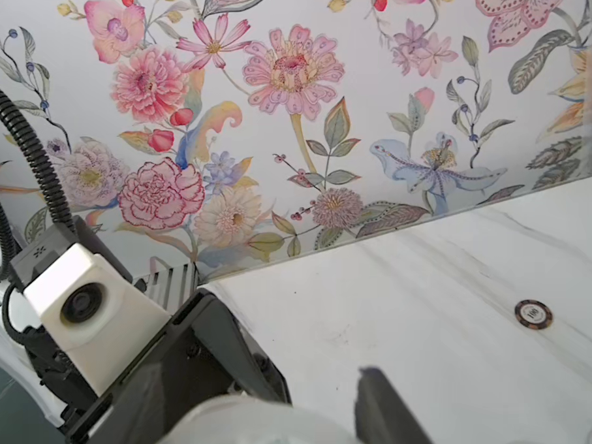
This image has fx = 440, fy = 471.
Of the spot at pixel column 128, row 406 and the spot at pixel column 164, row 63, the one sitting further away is the spot at pixel column 164, row 63.
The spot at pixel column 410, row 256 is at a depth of 71.8 centimetres.
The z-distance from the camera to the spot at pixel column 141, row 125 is 67.0 centimetres.
